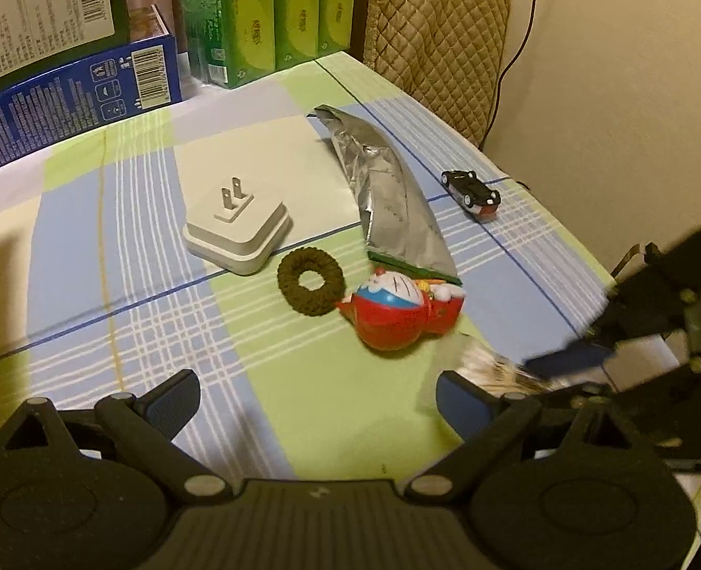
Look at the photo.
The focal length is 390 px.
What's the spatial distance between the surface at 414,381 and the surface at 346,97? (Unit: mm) Roughly 346 mm
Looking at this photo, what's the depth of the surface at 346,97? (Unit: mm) Roughly 424 mm
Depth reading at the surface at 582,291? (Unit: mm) Roughly 283 mm
